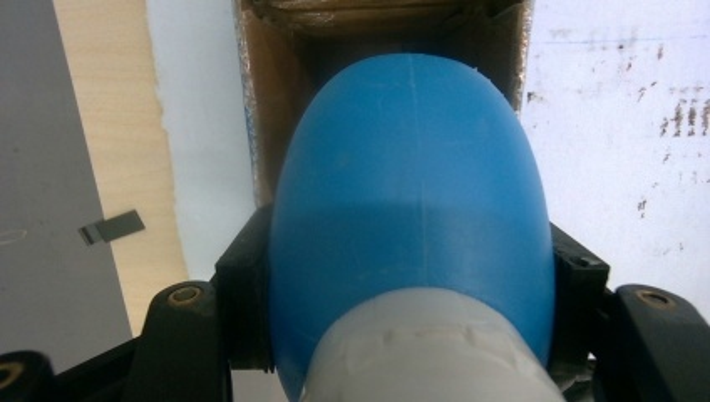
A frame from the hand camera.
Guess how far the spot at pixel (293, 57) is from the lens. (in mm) 197 millimeters.
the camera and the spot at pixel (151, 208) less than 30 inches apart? Yes.
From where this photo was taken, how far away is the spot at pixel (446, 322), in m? 0.057 meters.
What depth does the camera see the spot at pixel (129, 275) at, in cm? 35.8 centimeters.
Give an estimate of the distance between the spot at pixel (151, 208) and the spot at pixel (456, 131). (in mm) 336 millimeters.
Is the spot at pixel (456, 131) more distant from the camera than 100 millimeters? No.
